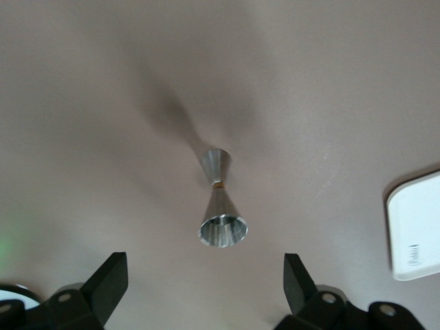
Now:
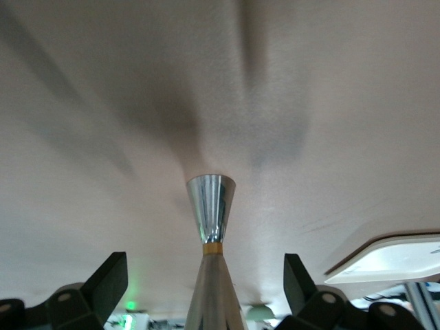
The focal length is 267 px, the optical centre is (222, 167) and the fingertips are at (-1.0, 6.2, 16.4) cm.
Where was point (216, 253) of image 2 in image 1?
[217, 187]
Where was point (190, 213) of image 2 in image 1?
[207, 184]
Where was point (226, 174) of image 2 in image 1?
[220, 148]
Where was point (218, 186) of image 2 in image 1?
[217, 153]
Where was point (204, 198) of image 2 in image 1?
[209, 162]
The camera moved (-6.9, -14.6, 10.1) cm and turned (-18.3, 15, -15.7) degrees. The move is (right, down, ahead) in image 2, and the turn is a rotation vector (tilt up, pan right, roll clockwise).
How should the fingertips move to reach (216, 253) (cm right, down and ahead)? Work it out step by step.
In image 1: (217, 187)
Lens distortion: small
Corrected for the turn = (217, 187) rotated by (18.3, -15, 15.7) degrees = (151, 87)
Disparity in y = 87 - 253 = -166 px
Pixels from centre = 87 - 167 = -80 px
Depth = (focal length * move down - pixels from centre * move ahead) / disparity = (267 * (-14.6) - (-80) * 10.1) / (-166) = (-3898.2 - (-808)) / (-166) = -3090.2 / (-166) = 18.6 cm
Right of the camera = (x - centre x) * depth / focal length = (216 - 222) * 18.6 / 267 = -0.4 cm
Down from the camera = (y - centre y) * depth / focal length = (253 - 167) * 18.6 / 267 = 6.0 cm
From the fingertips = (right, down, depth) - fingertips = (-0.4, 6.0, 18.6) - (-1.0, 6.2, 16.4) = (0.6, -0.2, 2.2) cm
Between the fingers? no
